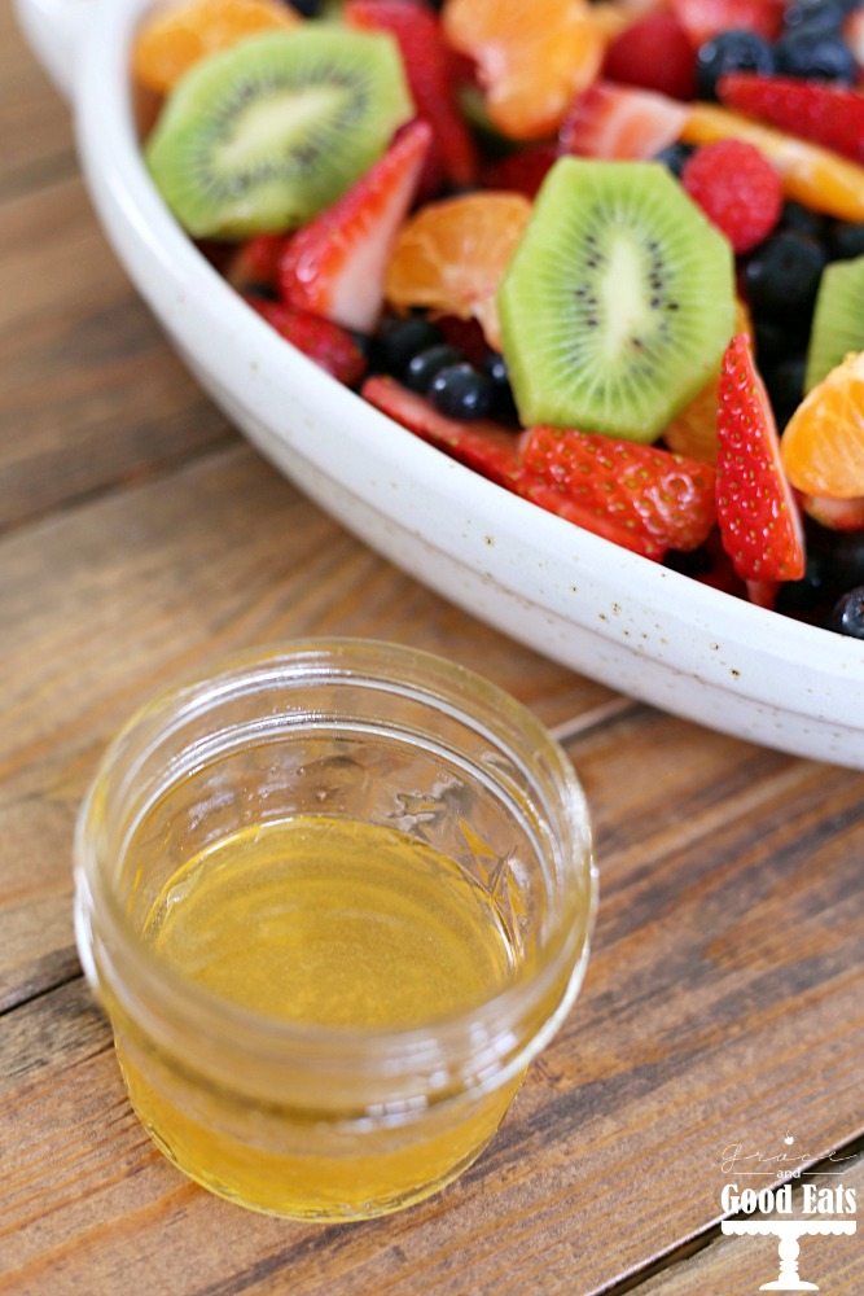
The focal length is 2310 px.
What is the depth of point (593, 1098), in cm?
33.7
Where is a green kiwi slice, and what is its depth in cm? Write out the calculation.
Pixel: (614, 301)
Edges: (599, 430), (632, 163)
Span in pixels = √((632 − 599)² + (430 − 163)²) = 269 px
Actual span ≈ 4.5 cm
Depth = focal length × actual span / span in pixels = 2310 × 4.5 / 269 = 38.6 cm
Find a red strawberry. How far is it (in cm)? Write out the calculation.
Pixel: (753, 478)
Edges: (732, 338), (771, 579)
Span in pixels = √((771 − 732)² + (579 − 338)²) = 244 px
Actual span ≈ 3.8 cm
Depth = focal length × actual span / span in pixels = 2310 × 3.8 / 244 = 36.0 cm
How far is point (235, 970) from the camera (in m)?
0.327
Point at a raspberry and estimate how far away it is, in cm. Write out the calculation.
Pixel: (735, 191)
Edges: (704, 145), (767, 236)
Span in pixels = √((767 − 704)² + (236 − 145)²) = 111 px
Actual span ≈ 1.9 cm
Depth = focal length × actual span / span in pixels = 2310 × 1.9 / 111 = 39.5 cm
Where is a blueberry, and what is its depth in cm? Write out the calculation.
Pixel: (785, 275)
Edges: (766, 314), (806, 236)
Span in pixels = √((806 − 766)² + (314 − 236)²) = 88 px
Actual span ≈ 1.5 cm
Depth = focal length × actual span / span in pixels = 2310 × 1.5 / 88 = 39.4 cm
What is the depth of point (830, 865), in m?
0.367
